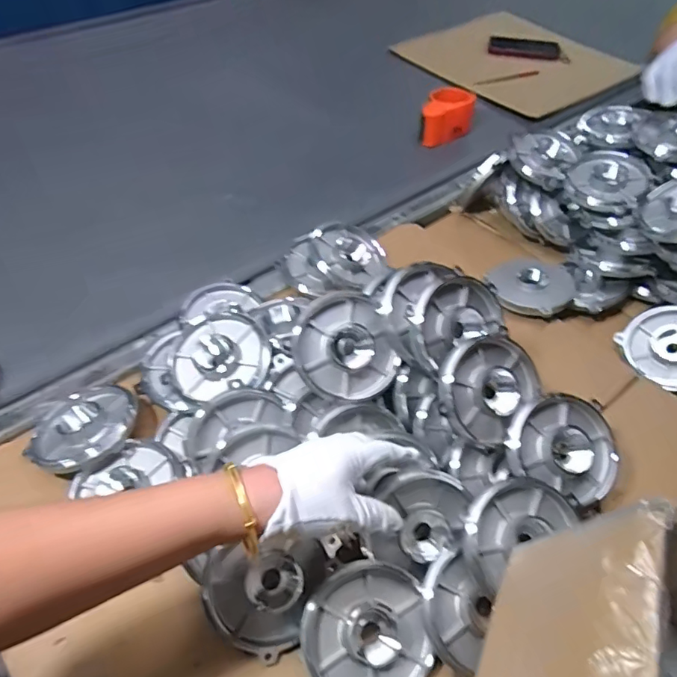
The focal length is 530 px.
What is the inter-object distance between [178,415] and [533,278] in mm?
494

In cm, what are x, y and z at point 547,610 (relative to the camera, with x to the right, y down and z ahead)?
(12.9, 16.8, 30.5)

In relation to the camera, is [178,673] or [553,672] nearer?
[553,672]

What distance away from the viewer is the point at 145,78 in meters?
1.50

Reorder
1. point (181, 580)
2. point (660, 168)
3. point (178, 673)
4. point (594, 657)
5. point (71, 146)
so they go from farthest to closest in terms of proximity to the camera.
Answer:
point (71, 146) > point (660, 168) > point (181, 580) > point (178, 673) > point (594, 657)

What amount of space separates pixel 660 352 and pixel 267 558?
1.783 ft

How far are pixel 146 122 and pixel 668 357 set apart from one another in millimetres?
1530

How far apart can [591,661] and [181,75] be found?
168.7cm

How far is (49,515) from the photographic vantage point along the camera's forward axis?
0.30 m

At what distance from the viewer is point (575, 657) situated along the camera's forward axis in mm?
265

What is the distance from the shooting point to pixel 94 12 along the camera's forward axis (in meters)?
1.26

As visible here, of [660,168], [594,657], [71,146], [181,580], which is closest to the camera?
[594,657]

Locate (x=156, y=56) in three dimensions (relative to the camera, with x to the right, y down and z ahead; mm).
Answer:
(-475, -739, 1482)

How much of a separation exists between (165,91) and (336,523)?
1.56 metres

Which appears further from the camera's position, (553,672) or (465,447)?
(465,447)

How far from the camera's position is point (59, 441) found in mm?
560

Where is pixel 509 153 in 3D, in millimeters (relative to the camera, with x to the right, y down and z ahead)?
(263, -281, 813)

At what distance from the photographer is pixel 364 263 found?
2.460 feet

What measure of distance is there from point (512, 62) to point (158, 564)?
1398mm

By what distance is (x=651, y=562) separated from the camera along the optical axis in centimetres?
27.6

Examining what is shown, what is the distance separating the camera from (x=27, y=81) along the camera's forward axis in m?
1.40

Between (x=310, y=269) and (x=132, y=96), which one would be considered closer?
(x=310, y=269)

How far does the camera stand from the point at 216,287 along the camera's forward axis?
0.71 metres
